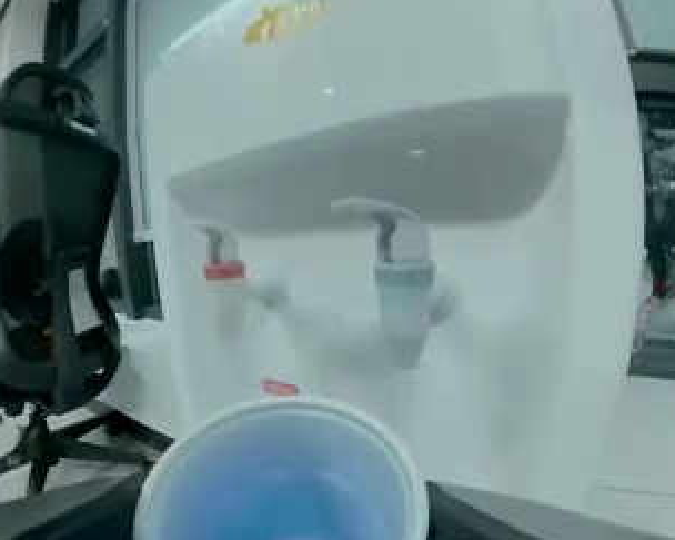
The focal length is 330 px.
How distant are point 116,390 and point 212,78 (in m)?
1.143

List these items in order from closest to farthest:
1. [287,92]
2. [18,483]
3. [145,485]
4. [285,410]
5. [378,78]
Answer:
1. [145,485]
2. [285,410]
3. [378,78]
4. [287,92]
5. [18,483]

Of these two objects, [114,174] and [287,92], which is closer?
[287,92]

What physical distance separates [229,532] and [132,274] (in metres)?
1.456

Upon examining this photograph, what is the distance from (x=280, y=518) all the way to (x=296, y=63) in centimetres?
19.4

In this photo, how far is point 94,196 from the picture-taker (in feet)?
2.435

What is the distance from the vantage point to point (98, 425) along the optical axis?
913mm

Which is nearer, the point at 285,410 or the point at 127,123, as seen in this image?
the point at 285,410

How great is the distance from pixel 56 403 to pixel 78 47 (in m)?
1.784

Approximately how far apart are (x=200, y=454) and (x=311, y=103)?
0.511 ft

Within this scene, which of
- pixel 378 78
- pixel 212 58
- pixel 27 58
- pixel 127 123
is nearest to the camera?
pixel 378 78

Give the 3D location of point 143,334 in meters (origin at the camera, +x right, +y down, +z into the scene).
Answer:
(-0.692, 0.218, 1.061)

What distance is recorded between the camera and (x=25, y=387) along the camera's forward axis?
0.481 metres

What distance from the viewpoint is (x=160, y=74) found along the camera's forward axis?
0.207 metres

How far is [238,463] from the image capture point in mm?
83

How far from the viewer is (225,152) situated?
18.6cm

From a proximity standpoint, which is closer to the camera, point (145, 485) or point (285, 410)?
point (145, 485)

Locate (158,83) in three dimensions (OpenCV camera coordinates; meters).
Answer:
(-0.121, -0.138, 0.209)

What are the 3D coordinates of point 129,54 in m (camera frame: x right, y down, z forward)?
(-0.857, -0.986, 1.210)

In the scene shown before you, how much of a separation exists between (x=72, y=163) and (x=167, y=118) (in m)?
0.668

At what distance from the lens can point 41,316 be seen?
56.1 centimetres

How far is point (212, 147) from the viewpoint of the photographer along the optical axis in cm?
19.1

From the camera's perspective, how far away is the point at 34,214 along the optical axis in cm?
54.6
